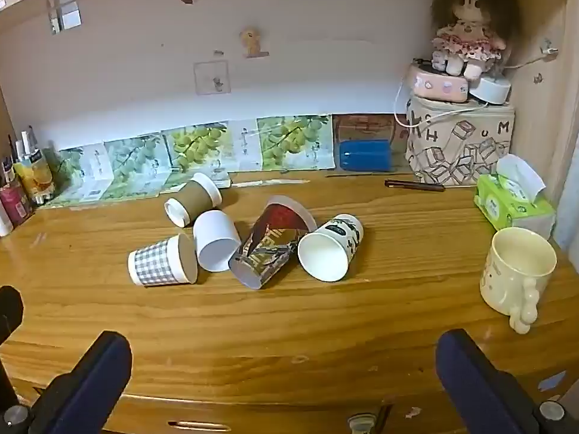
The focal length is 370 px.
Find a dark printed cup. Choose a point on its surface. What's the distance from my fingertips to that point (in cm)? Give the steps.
Where the fingertips would meet: at (287, 327), depth ~ 12.9 cm
Dark printed cup: at (271, 249), depth ~ 47.7 cm
Ahead = object depth - fingertip depth = 47.7 - 12.9 = 34.8 cm
Right of the fingertips ~ -1.8 cm
Down from the fingertips ~ -0.7 cm
Straight-line distance = sqrt(ahead**2 + right**2 + down**2) = sqrt(34.8**2 + (-1.8)**2 + (-0.7)**2) = 34.9 cm
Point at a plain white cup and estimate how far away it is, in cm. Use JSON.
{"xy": [217, 240], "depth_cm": 50.6}
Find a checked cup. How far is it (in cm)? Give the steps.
Position in the image: (163, 261)
Opposite edges: (158, 242), (166, 285)
Apparent span = sqrt((166 - 158)**2 + (285 - 242)**2) = 44 px
True span ~ 6.0 cm
Distance from the camera = focal length * true span / apparent span = 370 * 6.0 / 44 = 50.5 cm
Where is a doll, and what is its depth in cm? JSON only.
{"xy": [470, 42], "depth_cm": 52.6}
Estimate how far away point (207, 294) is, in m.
0.497
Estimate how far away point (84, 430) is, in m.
0.073
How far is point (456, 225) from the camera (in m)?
0.567
